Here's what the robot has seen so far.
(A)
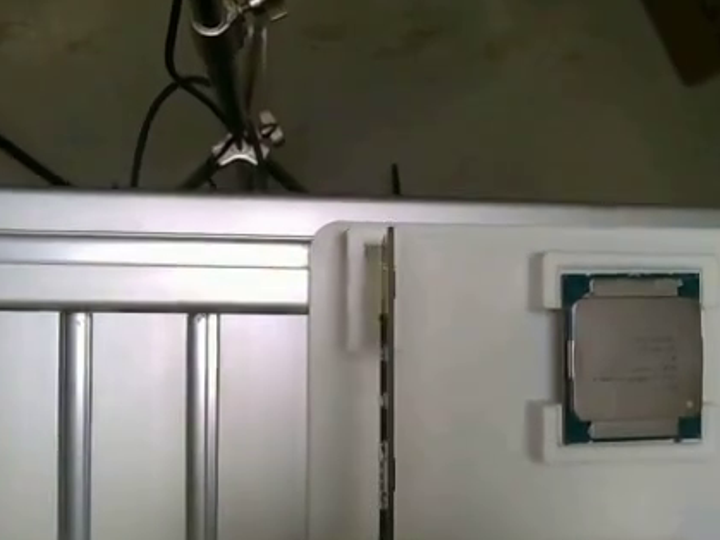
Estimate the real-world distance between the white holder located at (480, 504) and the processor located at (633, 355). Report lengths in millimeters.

approximately 66 mm

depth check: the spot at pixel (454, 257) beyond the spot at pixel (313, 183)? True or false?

false

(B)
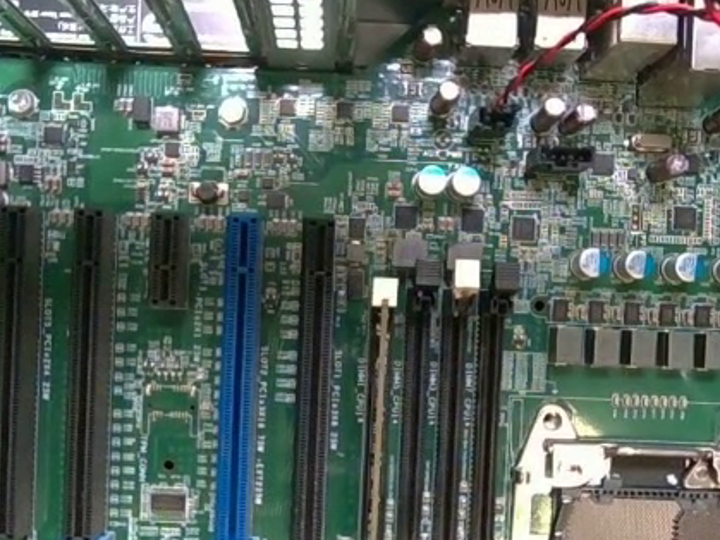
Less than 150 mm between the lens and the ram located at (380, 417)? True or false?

false

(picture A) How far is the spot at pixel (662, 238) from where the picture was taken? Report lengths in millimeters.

approximately 224 mm

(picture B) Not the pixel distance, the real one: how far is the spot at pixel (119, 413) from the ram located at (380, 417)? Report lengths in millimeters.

approximately 73 mm

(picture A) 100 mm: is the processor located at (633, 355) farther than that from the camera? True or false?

true

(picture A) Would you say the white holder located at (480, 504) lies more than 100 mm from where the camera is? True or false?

true

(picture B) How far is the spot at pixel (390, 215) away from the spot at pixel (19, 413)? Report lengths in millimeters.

approximately 115 mm

